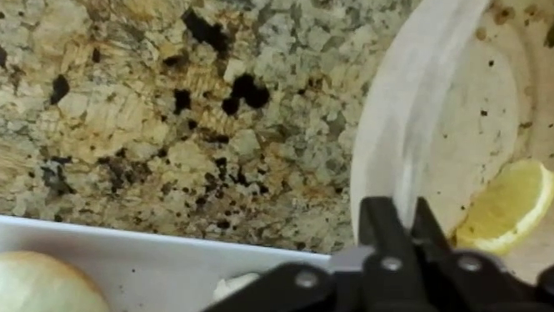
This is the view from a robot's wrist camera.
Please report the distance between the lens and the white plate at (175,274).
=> 377 mm.
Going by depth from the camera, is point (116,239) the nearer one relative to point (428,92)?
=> Nope.
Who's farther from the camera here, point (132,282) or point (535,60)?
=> Point (132,282).
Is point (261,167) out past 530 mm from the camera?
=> Nope.
